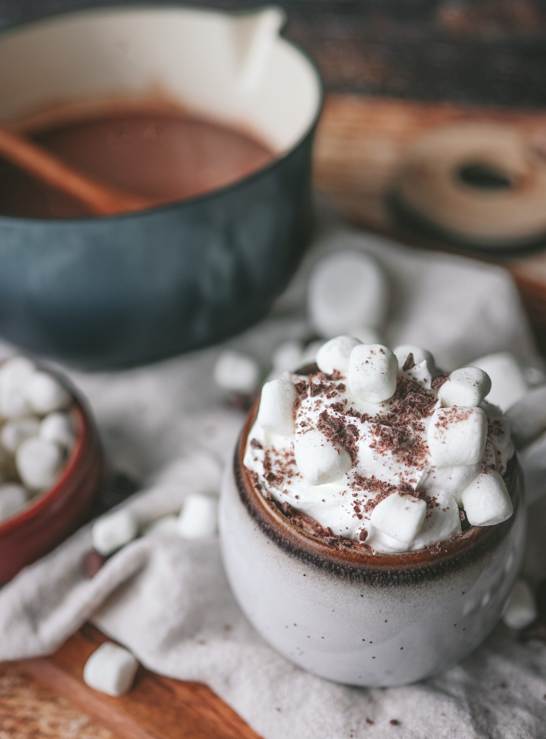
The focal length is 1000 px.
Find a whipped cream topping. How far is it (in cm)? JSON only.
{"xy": [372, 459], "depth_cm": 31.8}
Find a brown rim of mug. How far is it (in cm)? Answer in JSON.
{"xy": [364, 560], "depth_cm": 31.0}
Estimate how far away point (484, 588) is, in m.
0.323
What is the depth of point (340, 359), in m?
0.335
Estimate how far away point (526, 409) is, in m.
0.371
